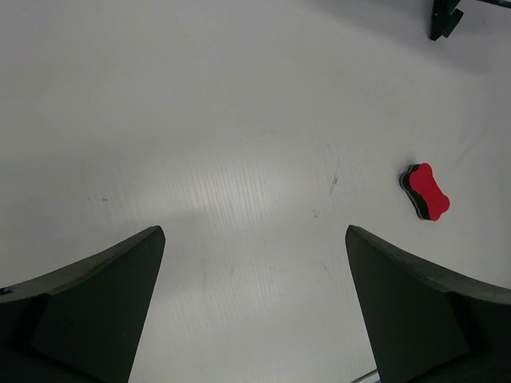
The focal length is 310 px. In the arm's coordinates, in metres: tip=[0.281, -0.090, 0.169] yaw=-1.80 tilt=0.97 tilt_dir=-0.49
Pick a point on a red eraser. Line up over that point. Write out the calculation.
Red eraser: at (417, 181)
Going straight down, the gripper lands at: (197, 221)
Gap right in the picture ≈ 0.267 m
Gap up in the picture ≈ 0.045 m
Picture right, in the arm's axes = (cos(yaw), sin(yaw)) = (cos(-1.80), sin(-1.80)) = (-0.227, -0.974)
Picture up, in the arm's axes = (-sin(yaw), cos(yaw)) = (0.974, -0.227)
Move = gap right × picture right + gap up × picture up = 0.267 × (-0.227, -0.974) + 0.045 × (0.974, -0.227) = (-0.017, -0.270) m
Target = tip + move = (0.281, -0.090) + (-0.017, -0.270) = (0.264, -0.360) m
Length of the move = √((-0.017)² + (-0.270)²) = 0.271 m
Lined up to begin with (within 0.02 m)? 0.271 ≥ 0.02, so no
